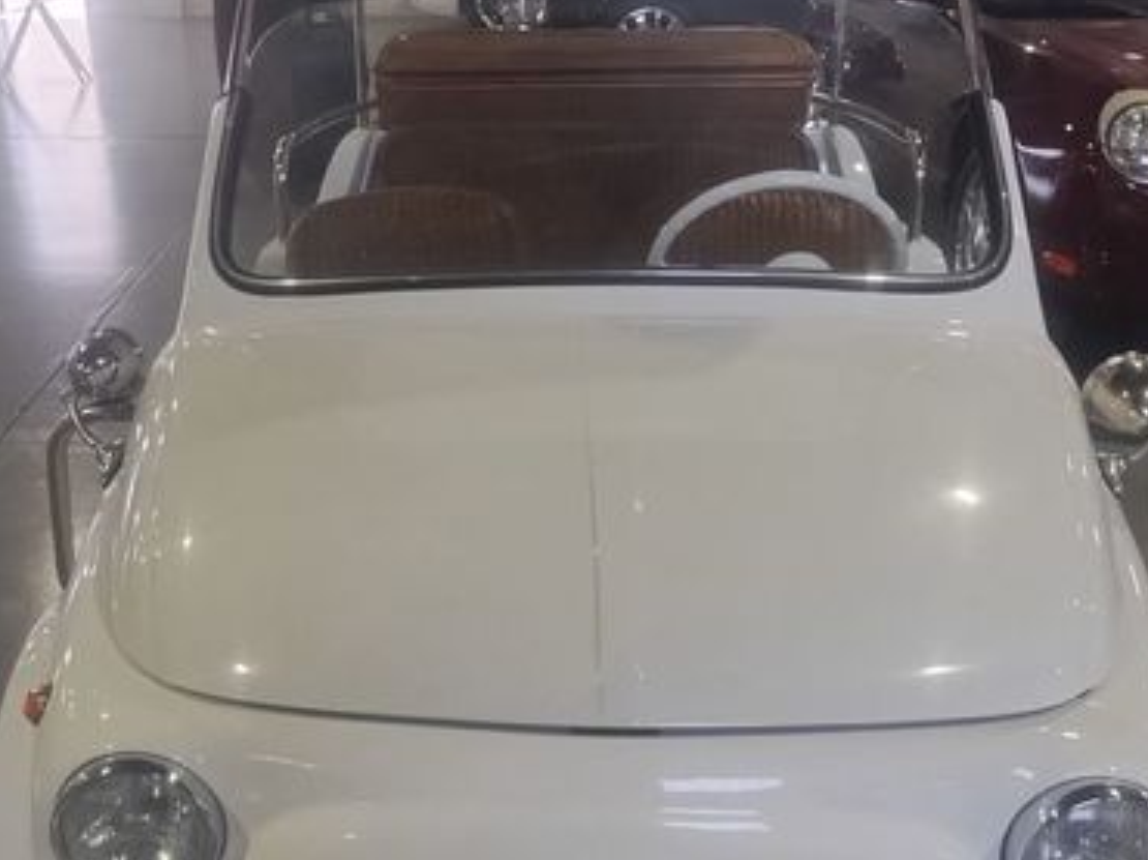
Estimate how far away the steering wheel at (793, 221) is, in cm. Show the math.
Edges: (654, 237), (908, 242)
True size: about 39.6 cm
Size in the image = sqrt((908 - 654)^2 + (242 - 237)^2) = 254 px
Focal length: about 1430 px
Distance from the camera = focal length * true size / size in the image = 1430 * 39.6 / 254 = 222.9 cm
